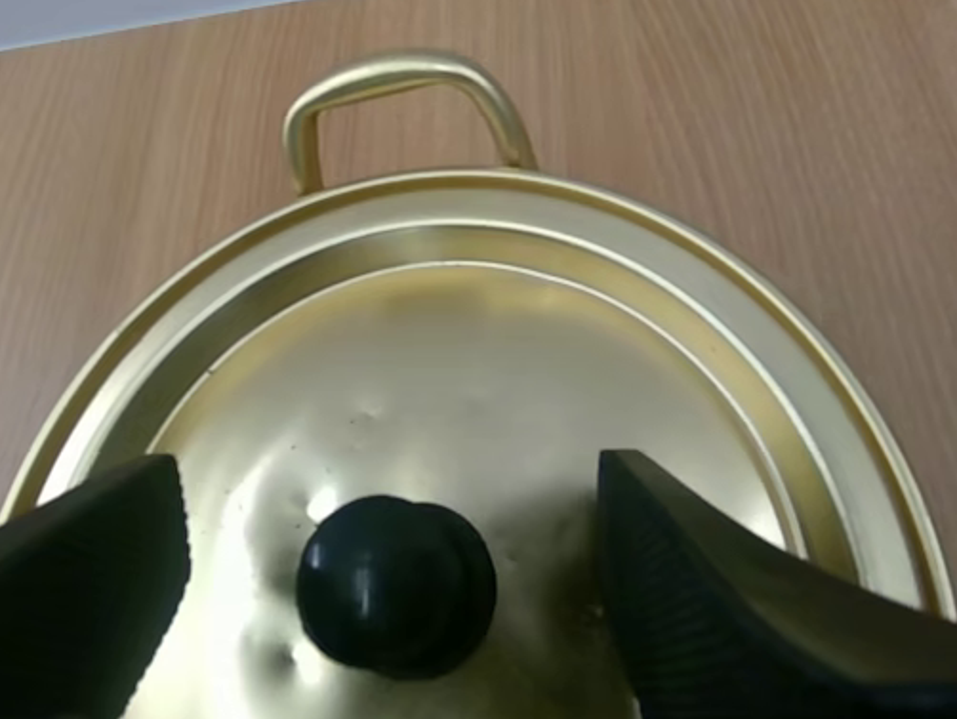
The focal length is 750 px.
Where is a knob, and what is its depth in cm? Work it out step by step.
Location: (393, 582)
Edges: (375, 672), (417, 504)
Span in pixels = sqrt((417 - 375)**2 + (672 - 504)**2) = 173 px
Physical span ~ 2.4 cm
Distance from the camera = focal length * physical span / span in pixels = 750 * 2.4 / 173 = 10.4 cm
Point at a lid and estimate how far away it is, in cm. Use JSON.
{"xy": [475, 328], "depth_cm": 14.9}
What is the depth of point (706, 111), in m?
0.242
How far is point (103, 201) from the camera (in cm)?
28.2
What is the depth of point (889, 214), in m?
0.215
